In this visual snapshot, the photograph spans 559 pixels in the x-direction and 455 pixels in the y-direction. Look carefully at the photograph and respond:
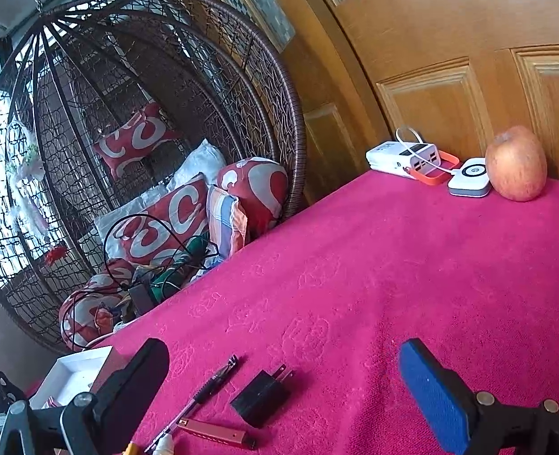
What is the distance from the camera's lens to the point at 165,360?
3.76 inches

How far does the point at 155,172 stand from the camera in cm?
104.2

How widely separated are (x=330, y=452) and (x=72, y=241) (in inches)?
41.12

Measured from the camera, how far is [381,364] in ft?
0.579

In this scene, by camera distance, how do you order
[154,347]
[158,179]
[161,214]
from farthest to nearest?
[158,179] → [161,214] → [154,347]

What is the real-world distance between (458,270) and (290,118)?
473mm

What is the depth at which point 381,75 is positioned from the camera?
0.461m

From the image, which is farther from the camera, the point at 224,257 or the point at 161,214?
the point at 161,214

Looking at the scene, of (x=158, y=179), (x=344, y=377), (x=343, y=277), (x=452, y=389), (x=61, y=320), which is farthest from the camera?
(x=158, y=179)

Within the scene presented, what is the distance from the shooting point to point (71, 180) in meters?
0.850

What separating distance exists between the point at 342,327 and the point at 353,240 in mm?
141

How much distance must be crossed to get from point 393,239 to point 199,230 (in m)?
0.659

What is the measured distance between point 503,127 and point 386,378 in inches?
14.32

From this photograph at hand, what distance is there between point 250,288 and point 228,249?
17.5cm

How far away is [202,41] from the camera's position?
675 mm

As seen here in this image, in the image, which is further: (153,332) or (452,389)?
(153,332)

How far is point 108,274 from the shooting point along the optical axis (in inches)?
27.80

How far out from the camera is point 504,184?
23.0 cm

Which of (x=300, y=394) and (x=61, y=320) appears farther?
(x=61, y=320)

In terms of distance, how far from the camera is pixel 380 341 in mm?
197

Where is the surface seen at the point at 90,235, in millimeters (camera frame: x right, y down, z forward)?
(-731, 10, 889)

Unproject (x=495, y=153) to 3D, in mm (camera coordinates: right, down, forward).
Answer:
(237, -90, 229)

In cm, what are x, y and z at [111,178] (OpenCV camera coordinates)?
(-68.9, -22.1, 97.5)
